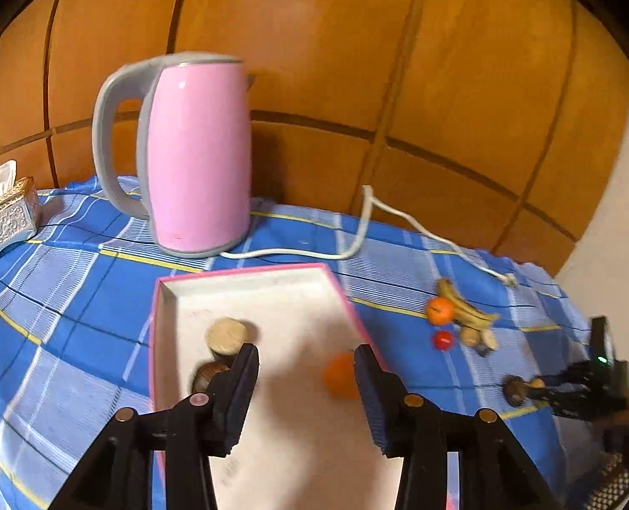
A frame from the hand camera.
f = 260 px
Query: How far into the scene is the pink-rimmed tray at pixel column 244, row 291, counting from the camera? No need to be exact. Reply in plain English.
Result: The distance between the lens and the pink-rimmed tray at pixel column 244, row 291 is 11 in.
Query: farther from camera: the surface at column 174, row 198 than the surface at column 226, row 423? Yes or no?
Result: Yes.
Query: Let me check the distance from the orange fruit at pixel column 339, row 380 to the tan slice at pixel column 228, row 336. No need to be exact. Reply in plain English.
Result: The actual distance between the orange fruit at pixel column 339, row 380 and the tan slice at pixel column 228, row 336 is close to 4 in.
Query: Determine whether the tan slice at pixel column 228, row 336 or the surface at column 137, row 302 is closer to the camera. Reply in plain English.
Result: Between the tan slice at pixel column 228, row 336 and the surface at column 137, row 302, the one more in the foreground is the tan slice at pixel column 228, row 336.
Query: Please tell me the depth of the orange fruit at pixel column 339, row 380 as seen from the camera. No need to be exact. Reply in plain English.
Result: The camera is separated from the orange fruit at pixel column 339, row 380 by 7 in.
